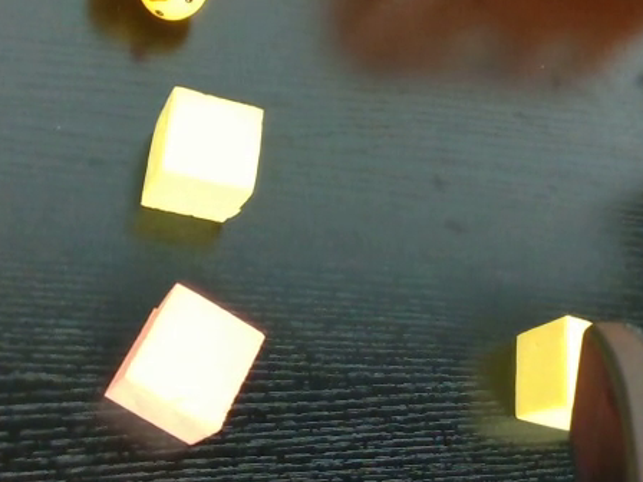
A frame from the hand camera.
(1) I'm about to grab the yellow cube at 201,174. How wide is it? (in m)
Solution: 0.042m
